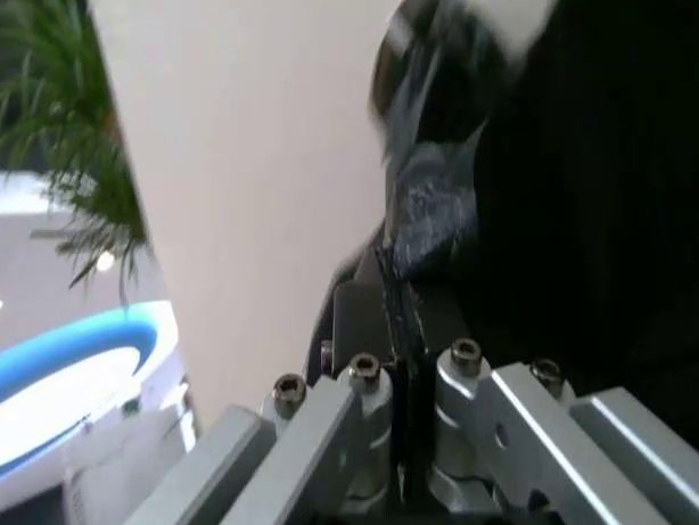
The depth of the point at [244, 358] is 451 millimetres.
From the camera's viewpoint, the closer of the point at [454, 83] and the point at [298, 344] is the point at [454, 83].
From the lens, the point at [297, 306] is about 360 millimetres away.
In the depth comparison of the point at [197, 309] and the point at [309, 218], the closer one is the point at [309, 218].
